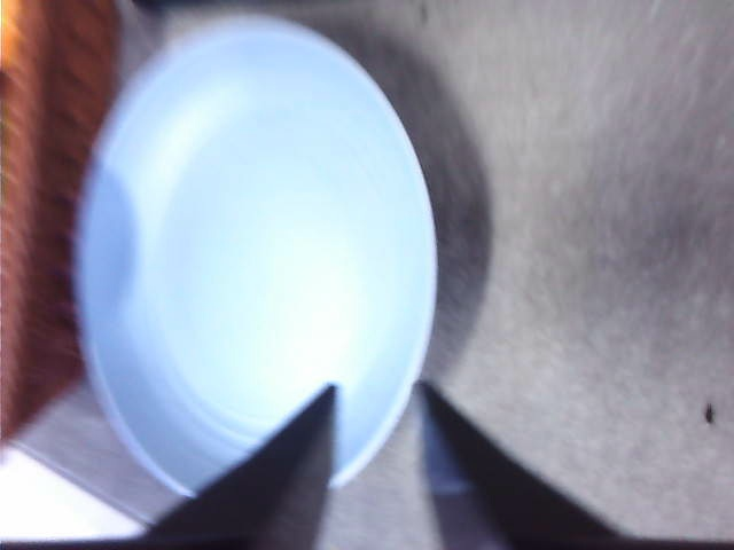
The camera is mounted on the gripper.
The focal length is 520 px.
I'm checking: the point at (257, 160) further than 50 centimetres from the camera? no
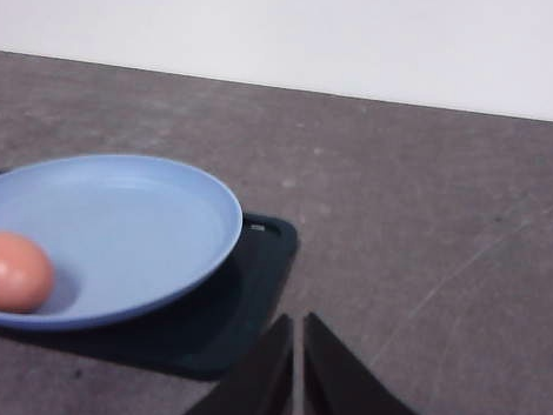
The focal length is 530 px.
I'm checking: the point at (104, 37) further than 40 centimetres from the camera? yes
